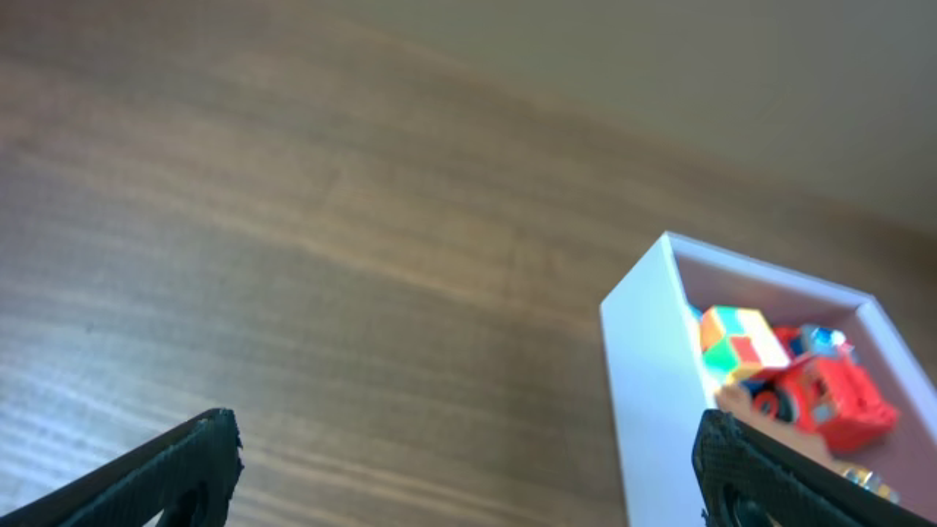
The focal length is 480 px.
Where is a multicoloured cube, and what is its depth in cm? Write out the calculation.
Position in the image: (747, 356)
Edges: (740, 307), (749, 380)
Size in the image = √((749 − 740)² + (380 − 307)²) = 74 px
Actual size ≈ 5.6 cm
Depth = focal length × actual size ÷ size in the image = 480 × 5.6 ÷ 74 = 36.3 cm
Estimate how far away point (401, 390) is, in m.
0.302
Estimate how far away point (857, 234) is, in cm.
64.6
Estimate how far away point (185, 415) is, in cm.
25.4
